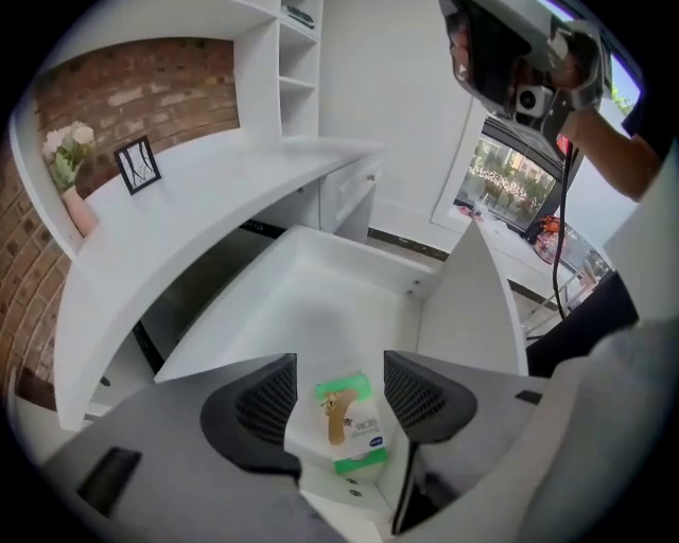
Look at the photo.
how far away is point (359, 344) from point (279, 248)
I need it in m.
0.197 meters.

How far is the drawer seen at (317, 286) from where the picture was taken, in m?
0.284 meters.

